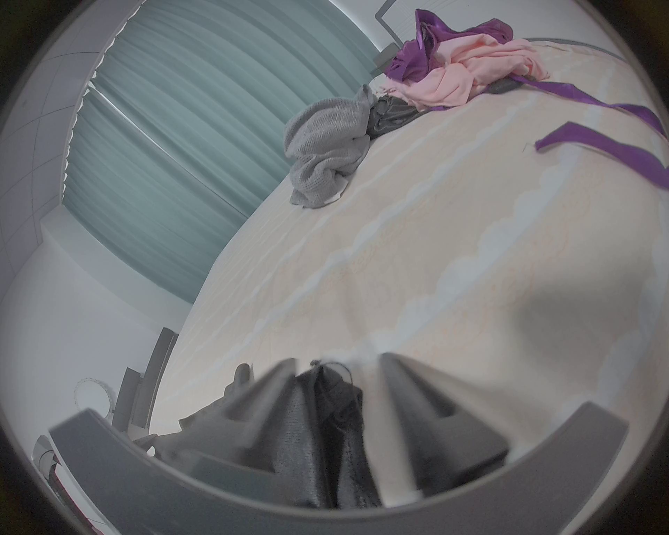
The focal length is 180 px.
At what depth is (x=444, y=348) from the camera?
2.49 inches

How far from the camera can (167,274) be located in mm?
1750

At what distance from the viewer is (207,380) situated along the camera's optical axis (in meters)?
0.196

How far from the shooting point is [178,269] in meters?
1.741

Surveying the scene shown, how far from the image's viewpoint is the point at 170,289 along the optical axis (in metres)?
1.906

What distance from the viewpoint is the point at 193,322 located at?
0.554 metres

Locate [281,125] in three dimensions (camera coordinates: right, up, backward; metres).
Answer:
(-0.386, 1.034, -1.082)

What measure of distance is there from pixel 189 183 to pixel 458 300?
74.15 inches

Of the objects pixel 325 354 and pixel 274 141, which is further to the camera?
pixel 274 141

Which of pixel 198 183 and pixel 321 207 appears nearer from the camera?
pixel 321 207

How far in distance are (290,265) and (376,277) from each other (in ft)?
0.395

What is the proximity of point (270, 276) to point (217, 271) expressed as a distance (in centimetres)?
69.4

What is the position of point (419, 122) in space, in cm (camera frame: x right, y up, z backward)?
(12.6, 21.6, -20.8)

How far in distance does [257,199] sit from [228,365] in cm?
150.6

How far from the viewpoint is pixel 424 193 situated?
0.121 meters

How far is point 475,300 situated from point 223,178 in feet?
5.585

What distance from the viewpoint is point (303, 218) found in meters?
0.266

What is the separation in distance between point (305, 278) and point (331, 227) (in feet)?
0.203

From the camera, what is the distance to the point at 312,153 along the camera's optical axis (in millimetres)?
220

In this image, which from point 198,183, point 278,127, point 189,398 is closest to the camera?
point 189,398

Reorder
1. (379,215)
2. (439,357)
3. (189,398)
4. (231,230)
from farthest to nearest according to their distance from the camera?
(231,230), (189,398), (379,215), (439,357)

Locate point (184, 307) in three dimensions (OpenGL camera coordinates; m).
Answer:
(-2.071, -0.552, -2.038)
